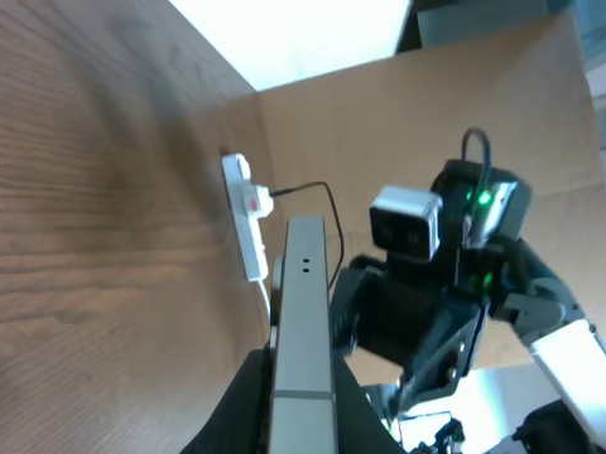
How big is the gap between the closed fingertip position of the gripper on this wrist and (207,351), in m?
0.392

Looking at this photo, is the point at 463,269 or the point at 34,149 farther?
the point at 463,269

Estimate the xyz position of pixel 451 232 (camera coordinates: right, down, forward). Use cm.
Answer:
(10.6, 0.4, 29.3)

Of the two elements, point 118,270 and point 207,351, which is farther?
point 207,351

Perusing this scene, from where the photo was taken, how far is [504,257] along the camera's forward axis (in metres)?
0.335

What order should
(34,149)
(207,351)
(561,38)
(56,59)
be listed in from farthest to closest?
(561,38) > (207,351) > (56,59) > (34,149)

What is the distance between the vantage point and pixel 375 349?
0.307 meters

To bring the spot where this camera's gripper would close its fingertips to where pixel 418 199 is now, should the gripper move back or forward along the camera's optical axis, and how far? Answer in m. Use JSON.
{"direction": "forward", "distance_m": 0.163}

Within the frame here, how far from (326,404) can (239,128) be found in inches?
30.99

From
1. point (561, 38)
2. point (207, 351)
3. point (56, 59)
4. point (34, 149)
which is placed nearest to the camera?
point (34, 149)

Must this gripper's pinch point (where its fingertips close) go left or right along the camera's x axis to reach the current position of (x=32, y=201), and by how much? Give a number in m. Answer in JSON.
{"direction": "left", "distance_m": 0.165}

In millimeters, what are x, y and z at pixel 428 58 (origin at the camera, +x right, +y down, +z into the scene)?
(305, -409, 993)

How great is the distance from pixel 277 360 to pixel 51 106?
0.289 m

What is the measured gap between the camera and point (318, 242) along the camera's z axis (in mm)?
108

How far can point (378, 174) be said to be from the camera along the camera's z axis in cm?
104.0

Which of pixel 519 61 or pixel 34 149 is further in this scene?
pixel 519 61

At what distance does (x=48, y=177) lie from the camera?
10.48 inches

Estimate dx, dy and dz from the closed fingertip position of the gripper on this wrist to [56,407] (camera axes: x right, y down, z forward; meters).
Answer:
(-0.142, 0.072, 0.140)

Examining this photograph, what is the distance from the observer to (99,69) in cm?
35.1

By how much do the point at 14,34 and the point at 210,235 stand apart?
0.315m

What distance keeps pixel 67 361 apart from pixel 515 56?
1.076 metres

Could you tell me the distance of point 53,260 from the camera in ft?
0.843

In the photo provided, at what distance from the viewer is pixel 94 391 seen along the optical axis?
0.268 meters

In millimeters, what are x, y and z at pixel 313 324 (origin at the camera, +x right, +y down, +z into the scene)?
(2, 20, 85)

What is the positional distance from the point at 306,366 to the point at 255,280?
2.052ft

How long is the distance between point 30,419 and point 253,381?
210 mm

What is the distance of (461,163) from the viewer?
342 millimetres
